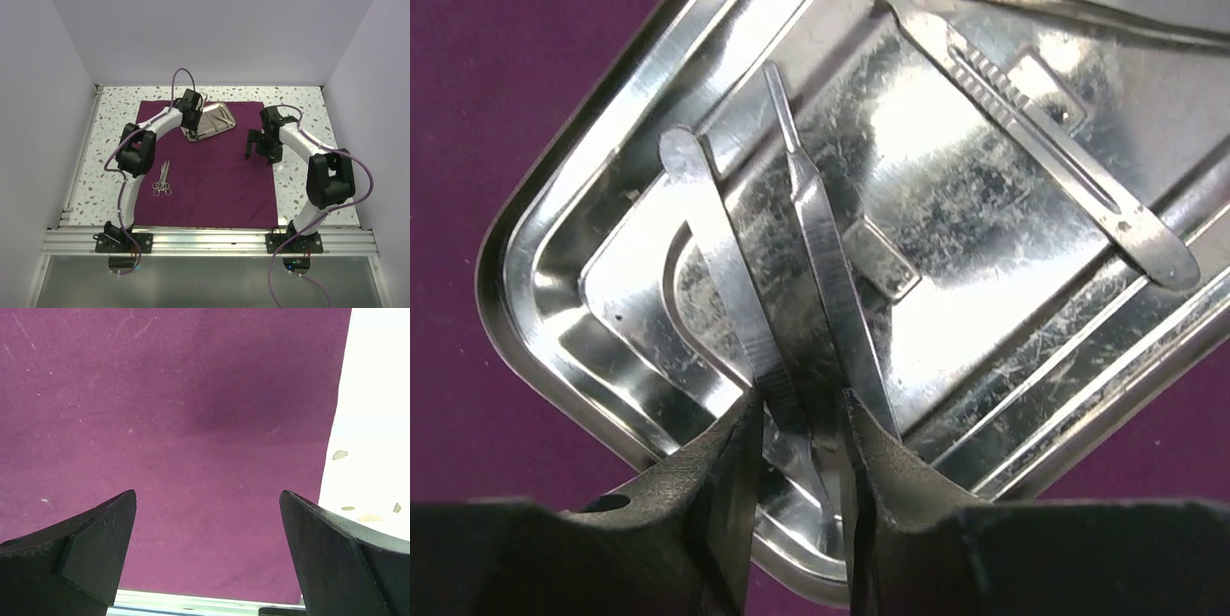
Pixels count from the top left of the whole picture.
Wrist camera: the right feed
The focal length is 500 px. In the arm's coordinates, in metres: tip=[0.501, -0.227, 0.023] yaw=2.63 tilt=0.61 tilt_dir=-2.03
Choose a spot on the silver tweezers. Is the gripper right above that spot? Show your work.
Silver tweezers: pixel (820, 244)
Going straight down, the gripper lands at: (801, 395)
Offset right in the picture ≈ 0.005 m
Offset up in the picture ≈ 0.044 m
Picture right, in the arm's axes = (cos(yaw), sin(yaw)) = (cos(2.63), sin(2.63)) = (-0.872, 0.490)
Picture up, in the arm's axes = (-sin(yaw), cos(yaw)) = (-0.490, -0.872)
Move = offset right × picture right + offset up × picture up = 0.005 × (-0.872, 0.490) + 0.044 × (-0.490, -0.872) = (-0.026, -0.036) m
Goal = tip + move = (0.501, -0.227) + (-0.026, -0.036) = (0.475, -0.263) m
Length of the move = √((-0.026)² + (-0.036)²) = 0.044 m
Lined up (within 0.02 m)? 0.044 ≥ 0.02, so no
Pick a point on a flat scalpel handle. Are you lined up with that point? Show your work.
Flat scalpel handle: pixel (1051, 142)
Going straight down, the gripper lands at: (801, 395)
Offset right in the picture ≈ 0.066 m
Offset up in the picture ≈ 0.072 m
Picture right, in the arm's axes = (cos(yaw), sin(yaw)) = (cos(2.63), sin(2.63)) = (-0.872, 0.490)
Picture up, in the arm's axes = (-sin(yaw), cos(yaw)) = (-0.490, -0.872)
Move = offset right × picture right + offset up × picture up = 0.066 × (-0.872, 0.490) + 0.072 × (-0.490, -0.872) = (-0.093, -0.030) m
Goal = tip + move = (0.501, -0.227) + (-0.093, -0.030) = (0.408, -0.257) m
Length of the move = √((-0.093)² + (-0.030)²) = 0.098 m
Lined up (within 0.02 m)? 0.098 ≥ 0.02, so no
